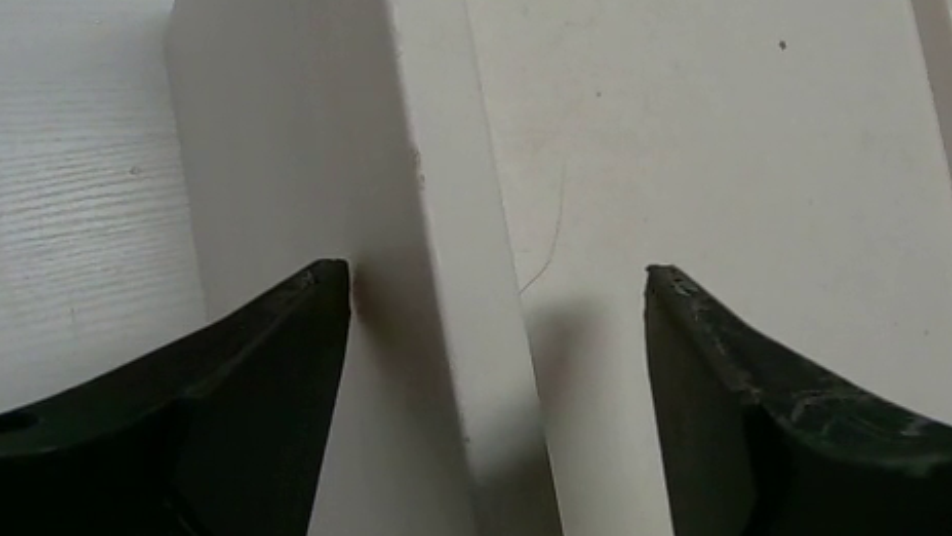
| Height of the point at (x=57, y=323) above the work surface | 0.0 centimeters |
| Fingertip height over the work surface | 25.4 centimeters |
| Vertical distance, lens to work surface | 39.0 centimeters |
